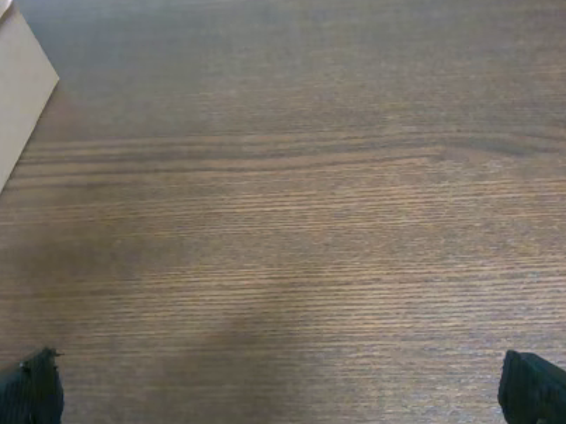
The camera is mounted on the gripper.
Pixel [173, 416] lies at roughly 0.189 m from the camera.
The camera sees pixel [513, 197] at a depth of 0.235 m.
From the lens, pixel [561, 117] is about 0.264 m away.
